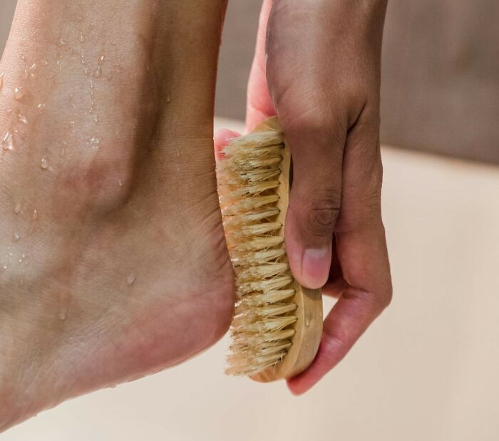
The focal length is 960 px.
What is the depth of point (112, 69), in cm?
41.7
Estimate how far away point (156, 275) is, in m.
0.43
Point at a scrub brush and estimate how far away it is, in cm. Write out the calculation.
Position in the image: (264, 261)
Edges: (251, 132), (279, 378)
Size in pixels = sqrt((279 - 251)**2 + (378 - 132)**2) = 248 px
True size ~ 11.5 cm
Distance from the camera = focal length * true size / size in pixels = 960 * 11.5 / 248 = 44.5 cm
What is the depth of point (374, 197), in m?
0.45
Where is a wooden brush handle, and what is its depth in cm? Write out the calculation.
Position in the image: (303, 294)
Edges: (275, 117), (301, 371)
Size in pixels = sqrt((301 - 275)**2 + (371 - 117)**2) = 255 px
True size ~ 11.9 cm
Distance from the camera = focal length * true size / size in pixels = 960 * 11.9 / 255 = 44.8 cm
